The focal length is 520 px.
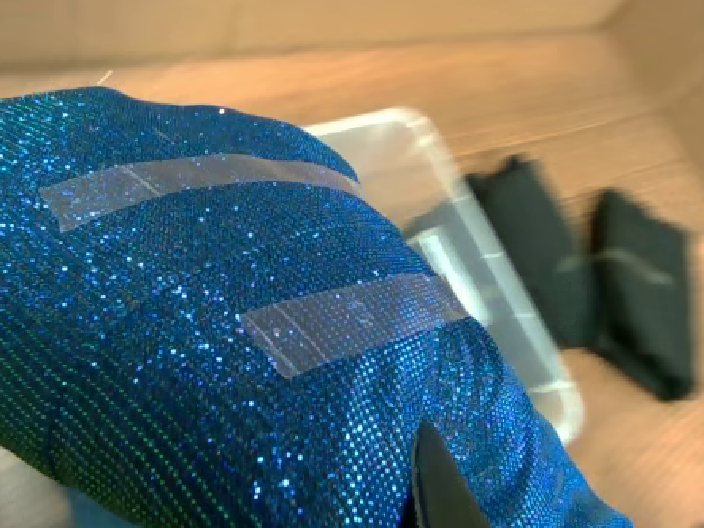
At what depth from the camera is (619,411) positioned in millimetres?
560

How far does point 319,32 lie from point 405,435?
562 mm

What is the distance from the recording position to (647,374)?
0.58 meters

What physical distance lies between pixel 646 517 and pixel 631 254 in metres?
0.28

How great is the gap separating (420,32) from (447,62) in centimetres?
5.4

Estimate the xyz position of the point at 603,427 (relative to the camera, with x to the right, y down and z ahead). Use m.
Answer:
(0.268, 0.174, 0.544)

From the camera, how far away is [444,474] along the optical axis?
7.1cm

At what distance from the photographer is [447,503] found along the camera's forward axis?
64 millimetres

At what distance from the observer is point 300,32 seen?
0.55 meters

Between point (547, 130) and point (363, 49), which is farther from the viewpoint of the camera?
point (547, 130)

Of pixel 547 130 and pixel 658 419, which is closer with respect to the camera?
pixel 658 419

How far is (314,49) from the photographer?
58.2cm

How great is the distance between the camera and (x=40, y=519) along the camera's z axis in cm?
33.1

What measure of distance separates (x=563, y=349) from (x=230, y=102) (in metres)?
0.44

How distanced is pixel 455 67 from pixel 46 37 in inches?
18.26

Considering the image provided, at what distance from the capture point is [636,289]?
1.887 feet

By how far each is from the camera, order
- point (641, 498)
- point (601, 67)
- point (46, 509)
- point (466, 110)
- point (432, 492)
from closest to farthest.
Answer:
point (432, 492)
point (46, 509)
point (641, 498)
point (466, 110)
point (601, 67)

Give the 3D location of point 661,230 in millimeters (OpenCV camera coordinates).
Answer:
(396, -43, 651)

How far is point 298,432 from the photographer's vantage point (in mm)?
71

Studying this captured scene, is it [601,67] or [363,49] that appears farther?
[601,67]

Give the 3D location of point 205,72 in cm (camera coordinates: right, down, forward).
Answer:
(-14.6, -19.2, 51.4)

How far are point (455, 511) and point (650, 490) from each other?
1.974 ft

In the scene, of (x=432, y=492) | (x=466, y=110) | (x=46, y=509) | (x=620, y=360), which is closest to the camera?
(x=432, y=492)
